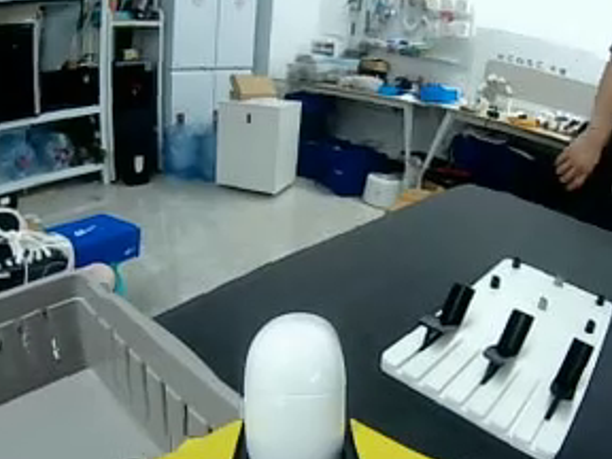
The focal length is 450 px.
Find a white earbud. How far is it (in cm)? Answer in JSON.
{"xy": [294, 368], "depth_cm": 10.4}
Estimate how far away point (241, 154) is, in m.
2.906
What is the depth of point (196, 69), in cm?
315.5
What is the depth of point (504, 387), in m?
0.318
